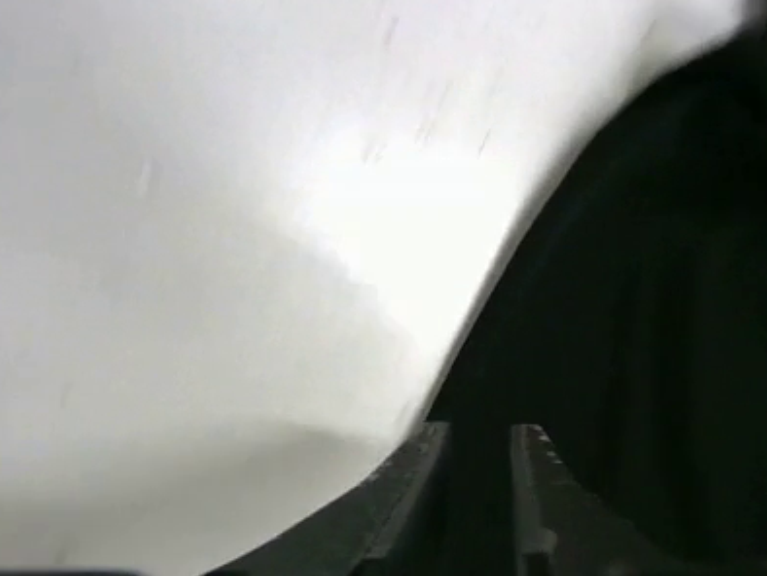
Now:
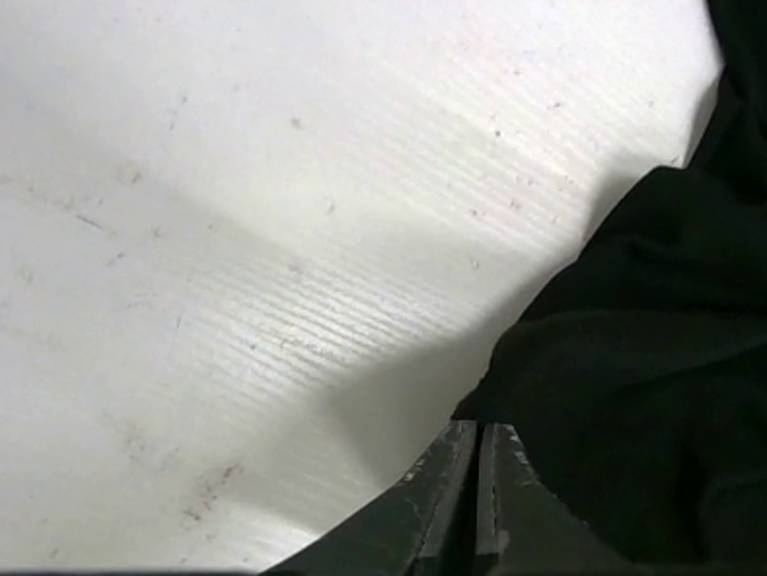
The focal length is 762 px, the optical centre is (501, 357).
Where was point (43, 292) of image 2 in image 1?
out of view
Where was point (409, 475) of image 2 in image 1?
on the gripper
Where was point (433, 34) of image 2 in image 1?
out of view
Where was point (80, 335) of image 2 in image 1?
out of view
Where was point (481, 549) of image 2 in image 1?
on the gripper
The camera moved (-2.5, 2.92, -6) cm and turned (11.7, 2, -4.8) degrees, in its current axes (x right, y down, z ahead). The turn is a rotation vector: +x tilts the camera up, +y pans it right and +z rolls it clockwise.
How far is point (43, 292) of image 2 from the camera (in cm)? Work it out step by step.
In image 1: out of view, so can't triangulate
Estimated depth: about 17.9 cm
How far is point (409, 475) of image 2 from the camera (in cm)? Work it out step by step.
In image 1: it moves with the camera, so can't triangulate
Estimated depth: about 11.4 cm
